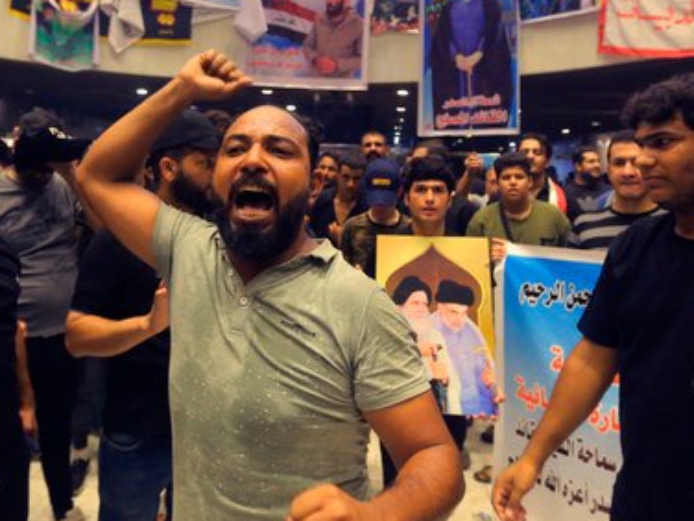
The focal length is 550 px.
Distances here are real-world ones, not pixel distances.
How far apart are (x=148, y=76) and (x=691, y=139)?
8.89 m

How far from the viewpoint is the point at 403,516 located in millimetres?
941

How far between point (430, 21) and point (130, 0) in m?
4.75

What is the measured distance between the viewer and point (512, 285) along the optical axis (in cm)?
294

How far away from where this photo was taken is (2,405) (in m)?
1.82

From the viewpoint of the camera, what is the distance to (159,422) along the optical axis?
2.00 meters

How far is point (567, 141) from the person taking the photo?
650 inches

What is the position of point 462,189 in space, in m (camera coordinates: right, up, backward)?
(1.19, 0.76, -5.81)

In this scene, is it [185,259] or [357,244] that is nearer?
[185,259]

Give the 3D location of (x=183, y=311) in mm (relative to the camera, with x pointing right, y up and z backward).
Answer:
(-393, -119, -1285)

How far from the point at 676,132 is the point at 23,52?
905 cm

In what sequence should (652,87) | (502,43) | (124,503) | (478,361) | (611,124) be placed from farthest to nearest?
(611,124) → (502,43) → (478,361) → (124,503) → (652,87)

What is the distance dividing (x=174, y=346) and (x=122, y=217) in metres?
0.40

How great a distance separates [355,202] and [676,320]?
3.09 m

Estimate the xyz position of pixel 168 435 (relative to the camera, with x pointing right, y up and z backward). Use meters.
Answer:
(-0.66, -0.64, -2.02)

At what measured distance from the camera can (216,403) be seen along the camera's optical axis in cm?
117

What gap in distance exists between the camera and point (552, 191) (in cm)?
534

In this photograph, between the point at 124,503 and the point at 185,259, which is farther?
the point at 124,503

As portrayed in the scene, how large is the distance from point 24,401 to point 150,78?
8122 mm

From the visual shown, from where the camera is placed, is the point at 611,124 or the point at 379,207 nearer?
the point at 379,207

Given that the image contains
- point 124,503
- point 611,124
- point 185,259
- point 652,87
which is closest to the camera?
point 185,259

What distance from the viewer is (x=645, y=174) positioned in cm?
162

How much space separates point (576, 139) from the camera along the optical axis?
53.1ft
